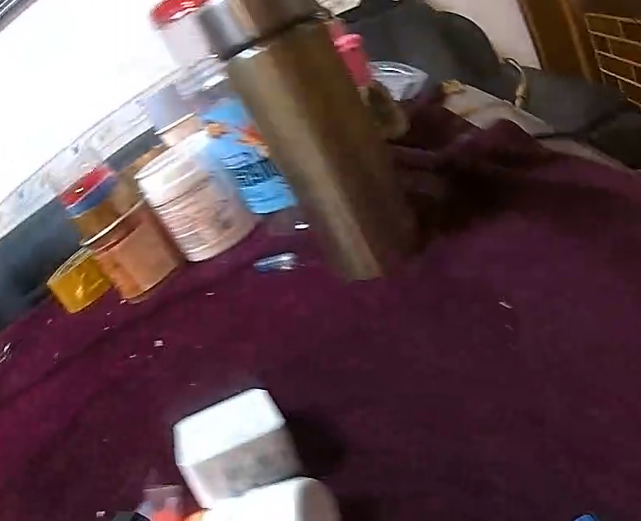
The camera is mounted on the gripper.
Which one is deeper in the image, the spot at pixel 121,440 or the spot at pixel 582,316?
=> The spot at pixel 121,440
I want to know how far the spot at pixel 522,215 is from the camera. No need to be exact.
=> 11 inches
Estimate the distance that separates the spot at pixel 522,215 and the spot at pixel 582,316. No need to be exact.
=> 4 inches
